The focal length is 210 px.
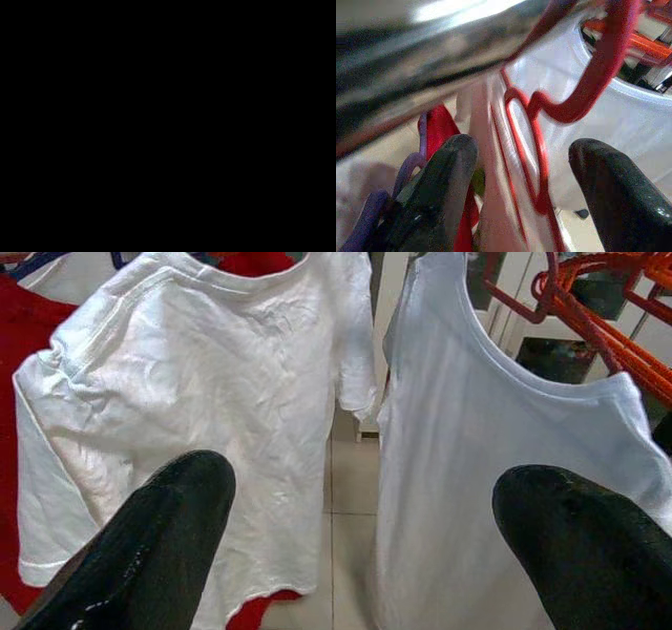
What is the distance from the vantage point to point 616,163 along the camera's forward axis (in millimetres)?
71

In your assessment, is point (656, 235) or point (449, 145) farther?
point (449, 145)

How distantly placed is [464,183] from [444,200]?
0.081ft

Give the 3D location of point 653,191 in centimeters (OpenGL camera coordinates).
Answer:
(4.3, -1.9, -6.2)

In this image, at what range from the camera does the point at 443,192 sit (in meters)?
0.064

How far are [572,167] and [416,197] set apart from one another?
7.1 centimetres

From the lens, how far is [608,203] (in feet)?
0.232

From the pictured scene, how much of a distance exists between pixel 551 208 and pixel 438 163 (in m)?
0.075

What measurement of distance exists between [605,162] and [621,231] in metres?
0.022

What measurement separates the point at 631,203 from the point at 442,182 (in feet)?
0.185

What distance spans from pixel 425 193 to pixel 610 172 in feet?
0.195

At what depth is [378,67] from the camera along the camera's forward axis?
65 millimetres

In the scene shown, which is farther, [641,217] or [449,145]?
[449,145]

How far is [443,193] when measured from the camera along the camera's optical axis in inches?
2.50

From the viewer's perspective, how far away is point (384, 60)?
2.57 inches

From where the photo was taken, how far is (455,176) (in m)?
0.072

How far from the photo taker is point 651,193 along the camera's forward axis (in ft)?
0.199

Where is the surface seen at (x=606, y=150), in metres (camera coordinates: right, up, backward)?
(0.038, -0.009, -0.080)

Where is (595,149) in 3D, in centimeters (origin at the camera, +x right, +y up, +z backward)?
(3.6, -0.9, -8.4)

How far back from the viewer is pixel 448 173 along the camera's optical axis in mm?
70

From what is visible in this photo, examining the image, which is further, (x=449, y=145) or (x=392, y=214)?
(x=449, y=145)
